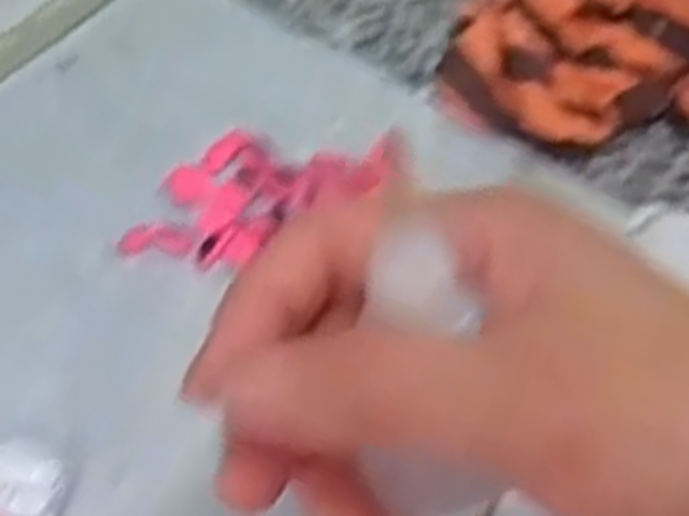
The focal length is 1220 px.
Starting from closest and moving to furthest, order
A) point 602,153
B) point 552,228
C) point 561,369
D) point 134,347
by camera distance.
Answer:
point 561,369 < point 552,228 < point 134,347 < point 602,153

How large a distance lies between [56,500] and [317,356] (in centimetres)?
13.0

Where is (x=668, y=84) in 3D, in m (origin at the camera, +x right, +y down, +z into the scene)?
(0.105, -0.056, 0.398)

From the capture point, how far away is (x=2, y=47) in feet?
1.34

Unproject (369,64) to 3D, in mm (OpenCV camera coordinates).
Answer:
(9, -67, 422)

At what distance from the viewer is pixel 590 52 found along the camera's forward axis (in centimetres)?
41.4

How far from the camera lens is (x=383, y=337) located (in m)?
0.22

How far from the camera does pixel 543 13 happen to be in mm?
419

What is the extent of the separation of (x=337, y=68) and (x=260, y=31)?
0.105 feet

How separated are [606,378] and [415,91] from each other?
0.719 feet

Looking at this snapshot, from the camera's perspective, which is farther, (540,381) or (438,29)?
(438,29)

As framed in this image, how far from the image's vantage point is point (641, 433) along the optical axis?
8.36 inches

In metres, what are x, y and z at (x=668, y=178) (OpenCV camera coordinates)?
(0.105, -0.026, 0.398)

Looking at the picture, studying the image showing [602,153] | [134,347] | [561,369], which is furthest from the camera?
[602,153]

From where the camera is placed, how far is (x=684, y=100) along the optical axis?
1.317ft

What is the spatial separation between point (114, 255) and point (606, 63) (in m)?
0.18

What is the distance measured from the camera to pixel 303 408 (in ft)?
0.72

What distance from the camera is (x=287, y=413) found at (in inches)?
8.71

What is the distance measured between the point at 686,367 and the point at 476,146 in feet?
0.64

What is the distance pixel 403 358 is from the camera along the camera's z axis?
0.22 metres

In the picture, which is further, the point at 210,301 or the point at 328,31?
the point at 328,31

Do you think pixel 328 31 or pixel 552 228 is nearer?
pixel 552 228

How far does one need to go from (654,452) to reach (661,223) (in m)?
0.18
